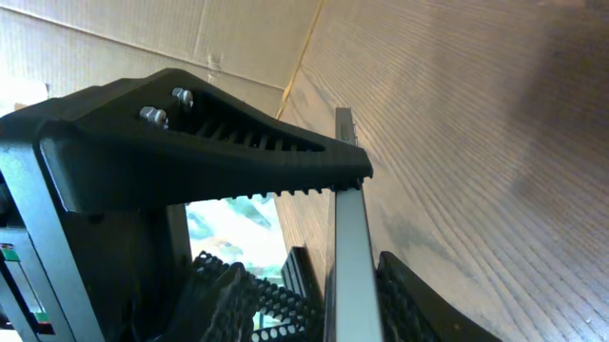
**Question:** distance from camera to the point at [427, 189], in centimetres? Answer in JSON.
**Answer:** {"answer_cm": 27.9}

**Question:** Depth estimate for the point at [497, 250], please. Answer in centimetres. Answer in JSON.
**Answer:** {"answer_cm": 21.0}

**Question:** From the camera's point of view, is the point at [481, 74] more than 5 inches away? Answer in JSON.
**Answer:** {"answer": true}

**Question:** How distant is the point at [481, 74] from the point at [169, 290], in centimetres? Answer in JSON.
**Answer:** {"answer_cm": 26.7}

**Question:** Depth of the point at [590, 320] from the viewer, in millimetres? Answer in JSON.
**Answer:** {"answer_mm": 160}

